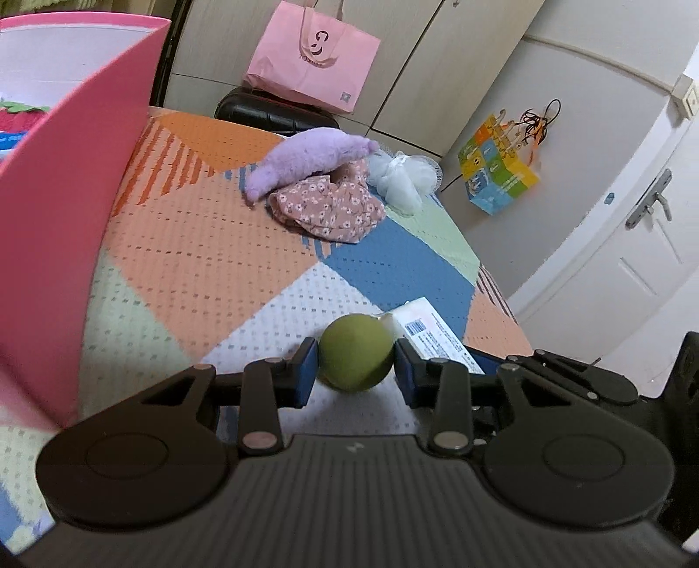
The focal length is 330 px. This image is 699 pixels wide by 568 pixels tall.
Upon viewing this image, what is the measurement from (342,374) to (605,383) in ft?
0.569

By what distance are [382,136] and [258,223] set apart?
0.976 m

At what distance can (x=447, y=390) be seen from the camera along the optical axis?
81mm

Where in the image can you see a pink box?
[70, 209]

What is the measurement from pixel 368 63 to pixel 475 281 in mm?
742

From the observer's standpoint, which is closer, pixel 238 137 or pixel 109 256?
pixel 109 256

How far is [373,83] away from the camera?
3.032 ft

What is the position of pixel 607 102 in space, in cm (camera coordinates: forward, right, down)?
(58.0, 67.6, -44.7)

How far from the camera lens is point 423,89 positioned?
96.9cm

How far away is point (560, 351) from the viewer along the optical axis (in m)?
1.092

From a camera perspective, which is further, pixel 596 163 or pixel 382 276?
pixel 596 163

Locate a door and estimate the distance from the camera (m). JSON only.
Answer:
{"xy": [633, 244], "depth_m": 0.706}

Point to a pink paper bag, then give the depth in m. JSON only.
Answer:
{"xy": [312, 57], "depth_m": 0.724}

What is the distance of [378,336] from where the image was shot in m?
0.143

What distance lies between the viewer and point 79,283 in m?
0.108

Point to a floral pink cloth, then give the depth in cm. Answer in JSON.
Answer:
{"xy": [327, 208], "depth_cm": 23.2}

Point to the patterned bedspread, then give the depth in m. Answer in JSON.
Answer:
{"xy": [209, 262], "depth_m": 0.184}

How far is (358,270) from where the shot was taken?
0.243 metres

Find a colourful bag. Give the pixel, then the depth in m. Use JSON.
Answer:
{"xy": [498, 171], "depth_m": 0.797}

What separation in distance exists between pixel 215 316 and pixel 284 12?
86.5cm

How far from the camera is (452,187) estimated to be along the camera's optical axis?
1.150 metres

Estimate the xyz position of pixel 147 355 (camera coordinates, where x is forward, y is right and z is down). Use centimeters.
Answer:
(12.8, -9.7, 4.0)

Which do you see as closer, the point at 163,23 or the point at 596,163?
the point at 163,23
